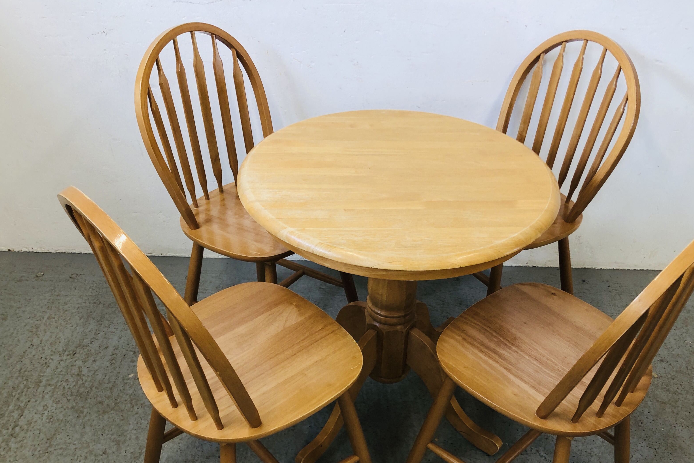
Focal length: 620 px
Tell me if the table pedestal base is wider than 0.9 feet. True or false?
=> True.
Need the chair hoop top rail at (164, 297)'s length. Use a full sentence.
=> Based on the photo, the length of the chair hoop top rail at (164, 297) is estimated at 1.7 feet.
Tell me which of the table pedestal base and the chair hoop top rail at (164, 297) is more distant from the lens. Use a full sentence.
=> Between the table pedestal base and the chair hoop top rail at (164, 297), the greater distance from the camera belongs to the table pedestal base.
